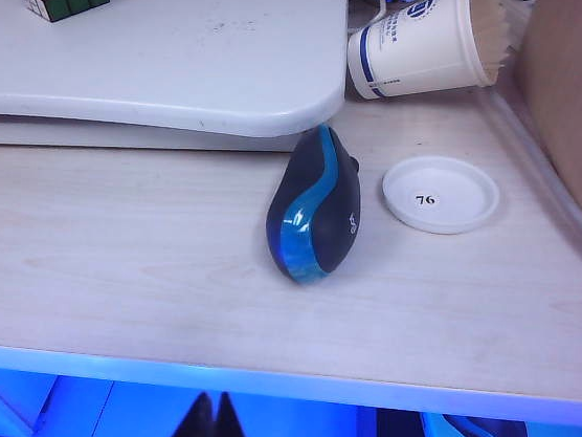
Looking at the front of a transparency of this image, is the blue mouse on the left or right of the paper cup?
left
Which piece, left or right, would the blue mouse land in if the picture were sliced top to bottom at a point between the paper cup and the blue mouse?
left
